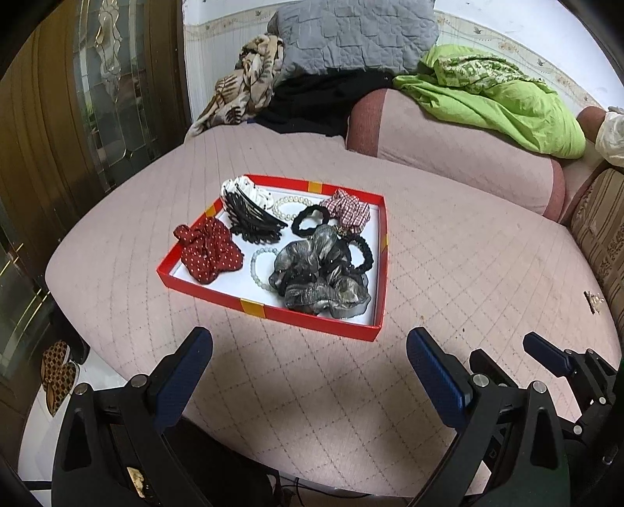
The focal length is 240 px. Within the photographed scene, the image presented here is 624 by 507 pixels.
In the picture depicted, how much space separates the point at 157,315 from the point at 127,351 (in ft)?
0.203

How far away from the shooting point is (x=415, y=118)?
1.801ft

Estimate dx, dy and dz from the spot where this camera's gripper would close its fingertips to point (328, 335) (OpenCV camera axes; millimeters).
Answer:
(18, 40, 107)

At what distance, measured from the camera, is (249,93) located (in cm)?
67.6

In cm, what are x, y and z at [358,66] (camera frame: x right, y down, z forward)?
(15.9, -64.2, 58.3)

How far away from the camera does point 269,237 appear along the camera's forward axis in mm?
314

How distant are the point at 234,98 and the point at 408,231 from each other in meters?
0.756

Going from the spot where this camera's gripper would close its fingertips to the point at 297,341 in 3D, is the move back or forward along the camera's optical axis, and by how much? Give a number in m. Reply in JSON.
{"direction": "forward", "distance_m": 0.100}

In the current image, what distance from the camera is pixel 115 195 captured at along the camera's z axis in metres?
0.462

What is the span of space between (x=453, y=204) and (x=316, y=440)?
1.668 feet

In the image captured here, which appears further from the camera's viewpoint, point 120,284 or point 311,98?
point 311,98

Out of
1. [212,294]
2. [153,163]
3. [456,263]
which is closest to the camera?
[212,294]

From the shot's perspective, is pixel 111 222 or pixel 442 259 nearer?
pixel 442 259

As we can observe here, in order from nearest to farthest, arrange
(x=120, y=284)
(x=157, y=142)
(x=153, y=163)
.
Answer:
1. (x=120, y=284)
2. (x=153, y=163)
3. (x=157, y=142)

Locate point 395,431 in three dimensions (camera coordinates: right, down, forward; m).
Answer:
(0.078, 0.155, 0.169)

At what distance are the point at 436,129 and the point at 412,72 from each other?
244mm

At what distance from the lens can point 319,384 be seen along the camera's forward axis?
0.202 metres

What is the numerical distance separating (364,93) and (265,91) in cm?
34.3

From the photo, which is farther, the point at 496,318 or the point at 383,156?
the point at 383,156

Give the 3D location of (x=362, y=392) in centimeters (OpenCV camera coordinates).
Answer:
(4.8, 12.2, 19.6)

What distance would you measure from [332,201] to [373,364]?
0.238 m

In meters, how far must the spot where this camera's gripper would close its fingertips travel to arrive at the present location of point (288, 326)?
0.118

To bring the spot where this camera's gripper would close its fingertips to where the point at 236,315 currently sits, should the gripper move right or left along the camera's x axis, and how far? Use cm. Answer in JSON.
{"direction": "left", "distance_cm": 8.0}

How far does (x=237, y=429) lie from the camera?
0.562 feet

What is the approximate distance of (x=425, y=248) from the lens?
13.75 inches

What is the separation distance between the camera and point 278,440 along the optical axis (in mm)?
168

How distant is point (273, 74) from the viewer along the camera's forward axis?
64.0cm
